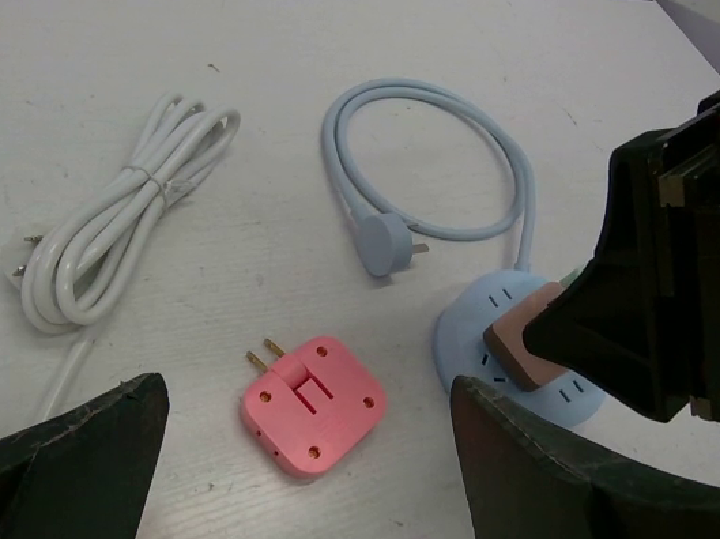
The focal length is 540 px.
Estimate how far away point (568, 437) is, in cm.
9.8
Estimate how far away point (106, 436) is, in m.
0.112
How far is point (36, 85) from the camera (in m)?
0.330
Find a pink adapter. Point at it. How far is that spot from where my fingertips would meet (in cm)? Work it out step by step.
Where the fingertips would meet: pixel (306, 387), depth ≈ 14.9 cm
Pink adapter: pixel (316, 400), depth ≈ 26.8 cm
Ahead = object depth - fingertip depth = 26.8 - 14.9 = 11.9 cm
Right of the fingertips ≈ 0.1 cm
Down from the fingertips ≈ 2.0 cm
Total distance = sqrt(ahead^2 + right^2 + down^2) = sqrt(11.9^2 + 0.1^2 + 2.0^2) = 12.1 cm
